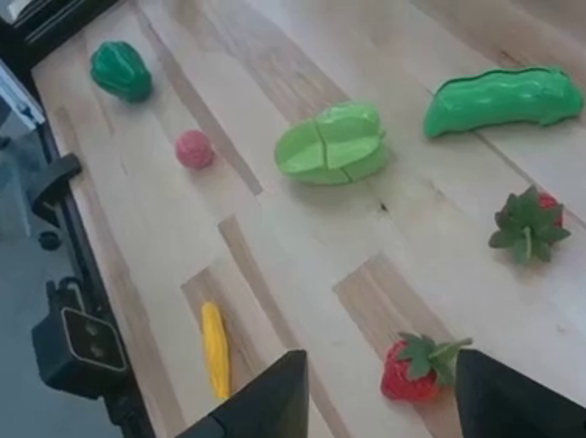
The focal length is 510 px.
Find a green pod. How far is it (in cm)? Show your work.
Location: (529, 93)
Opposite edges: (430, 107), (578, 91)
Size in the image = √((578 − 430)² + (107 − 91)²) = 149 px
True size ≈ 8.5 cm
Distance from the camera = focal length × true size ÷ size in the image = 510 × 8.5 ÷ 149 = 29.1 cm
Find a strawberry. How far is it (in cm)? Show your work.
Location: (418, 371)
Opposite edges: (422, 401), (428, 337)
Size in the image = √((428 − 422)² + (401 − 337)²) = 64 px
True size ≈ 3.1 cm
Distance from the camera = focal length × true size ÷ size in the image = 510 × 3.1 ÷ 64 = 24.7 cm
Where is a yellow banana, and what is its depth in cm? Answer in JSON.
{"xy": [215, 336], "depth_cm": 31.5}
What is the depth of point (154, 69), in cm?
48.4
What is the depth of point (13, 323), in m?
1.670
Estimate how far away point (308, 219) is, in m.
0.341
